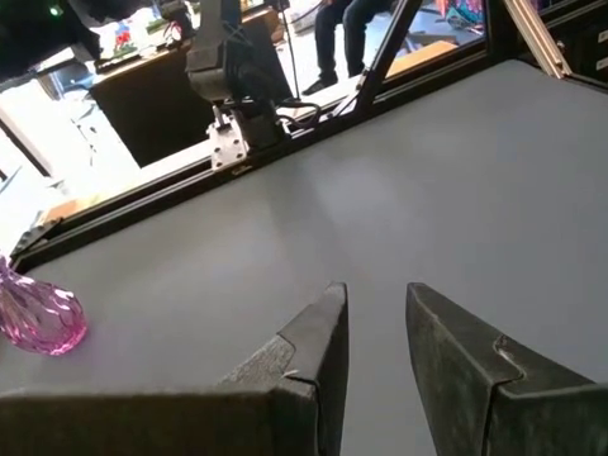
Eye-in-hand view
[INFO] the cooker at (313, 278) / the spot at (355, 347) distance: Not visible.
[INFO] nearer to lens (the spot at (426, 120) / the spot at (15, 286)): The spot at (15, 286).
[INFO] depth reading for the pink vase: 38.6 cm.
